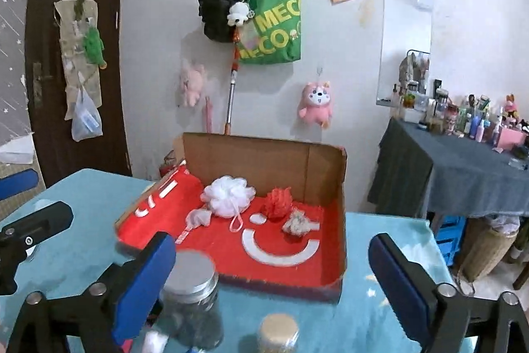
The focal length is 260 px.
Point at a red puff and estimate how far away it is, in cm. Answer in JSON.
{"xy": [279, 203], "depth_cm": 46.8}
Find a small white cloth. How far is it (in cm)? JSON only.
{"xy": [199, 218], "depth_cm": 45.9}
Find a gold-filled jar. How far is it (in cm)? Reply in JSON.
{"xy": [278, 340], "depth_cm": 19.6}
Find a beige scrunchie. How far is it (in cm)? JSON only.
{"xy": [299, 224], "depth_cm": 43.2}
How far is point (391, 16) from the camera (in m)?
1.111
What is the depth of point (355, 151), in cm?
145.2
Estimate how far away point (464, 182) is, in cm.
70.8
